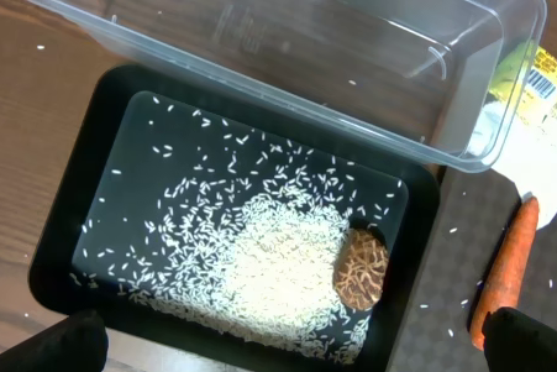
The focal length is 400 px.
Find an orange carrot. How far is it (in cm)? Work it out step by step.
Location: (504, 281)
Edges: (480, 349), (535, 199)
Apparent span = sqrt((535 - 480)**2 + (349 - 199)**2) = 160 px
Physical span ~ 13.7 cm
Distance from the camera = focal length * physical span / apparent span = 400 * 13.7 / 160 = 34.2 cm
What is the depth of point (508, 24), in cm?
27.9
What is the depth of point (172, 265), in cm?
32.5
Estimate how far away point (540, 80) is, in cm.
32.9
